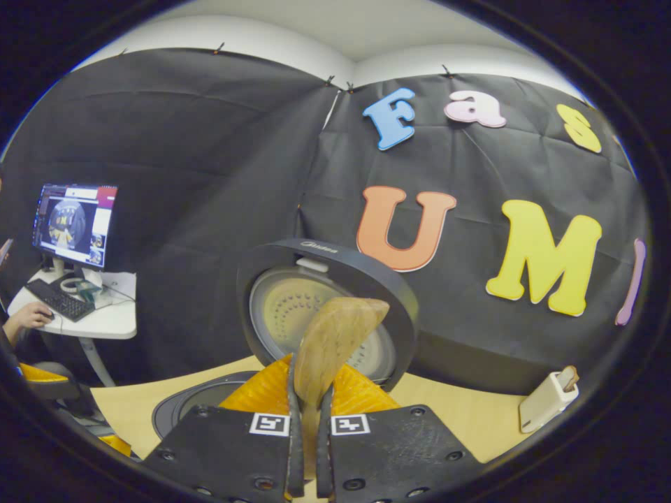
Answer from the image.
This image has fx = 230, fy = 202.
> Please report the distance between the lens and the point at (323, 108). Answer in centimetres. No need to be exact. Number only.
101
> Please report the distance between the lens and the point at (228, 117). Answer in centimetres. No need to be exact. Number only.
82
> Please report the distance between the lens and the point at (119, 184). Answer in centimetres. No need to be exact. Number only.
65
